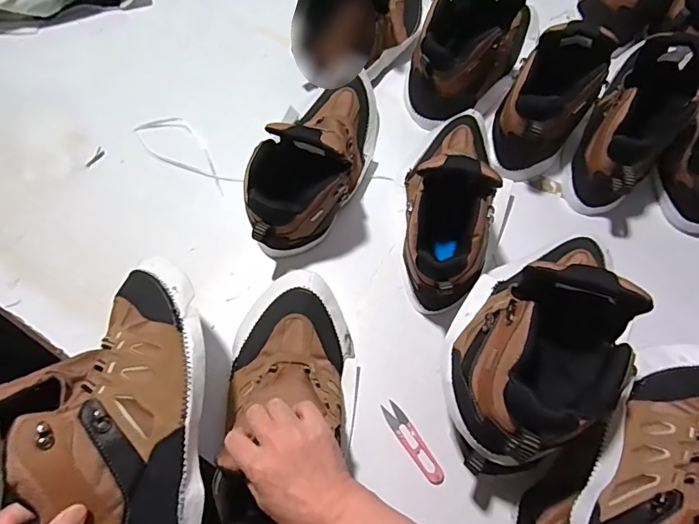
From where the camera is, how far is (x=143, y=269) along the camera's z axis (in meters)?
0.500

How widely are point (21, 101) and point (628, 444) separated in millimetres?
937

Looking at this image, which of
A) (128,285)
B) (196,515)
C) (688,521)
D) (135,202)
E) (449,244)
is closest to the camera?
(688,521)

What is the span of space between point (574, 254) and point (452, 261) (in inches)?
5.42

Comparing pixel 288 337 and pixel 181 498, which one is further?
pixel 288 337

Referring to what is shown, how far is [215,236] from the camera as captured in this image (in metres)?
0.643

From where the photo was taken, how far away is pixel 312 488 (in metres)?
0.372

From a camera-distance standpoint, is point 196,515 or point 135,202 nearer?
point 196,515

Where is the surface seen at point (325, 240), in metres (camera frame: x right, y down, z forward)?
(-0.034, -0.029, 0.642)

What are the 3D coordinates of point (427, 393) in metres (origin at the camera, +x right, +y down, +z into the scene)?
(0.097, 0.162, 0.570)

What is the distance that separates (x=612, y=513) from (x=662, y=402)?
0.392 ft

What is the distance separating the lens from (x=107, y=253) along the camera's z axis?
0.624 m

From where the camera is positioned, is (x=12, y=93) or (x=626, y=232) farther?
(x=12, y=93)

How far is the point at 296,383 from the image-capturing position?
0.490 metres

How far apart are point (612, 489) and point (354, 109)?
0.522m

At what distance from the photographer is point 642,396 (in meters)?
0.436

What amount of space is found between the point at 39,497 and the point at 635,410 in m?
0.498

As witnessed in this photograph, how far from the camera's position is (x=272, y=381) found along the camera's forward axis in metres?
0.494

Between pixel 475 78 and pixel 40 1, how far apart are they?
27.43 inches

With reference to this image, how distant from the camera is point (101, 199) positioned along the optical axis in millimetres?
658

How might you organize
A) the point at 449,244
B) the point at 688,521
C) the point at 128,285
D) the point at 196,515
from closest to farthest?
the point at 688,521 → the point at 196,515 → the point at 128,285 → the point at 449,244

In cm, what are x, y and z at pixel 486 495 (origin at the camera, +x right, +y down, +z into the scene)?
(15.7, 26.8, 52.7)

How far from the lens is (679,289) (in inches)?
25.54
